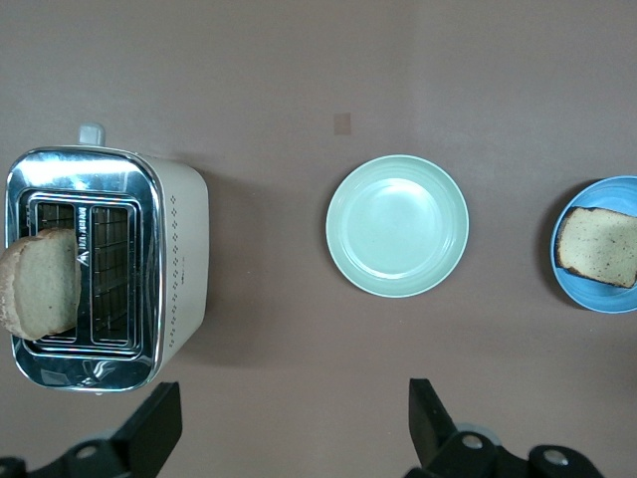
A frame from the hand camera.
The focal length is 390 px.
gripper tip distance to the slice located at 38,264: 12.6 in.
required lateral move for the toaster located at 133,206: Left.
the toaster ahead of fingertips along the gripper's pointing direction: 8.3 in.
Own-frame vertical end effector shift toward the toaster: Up.
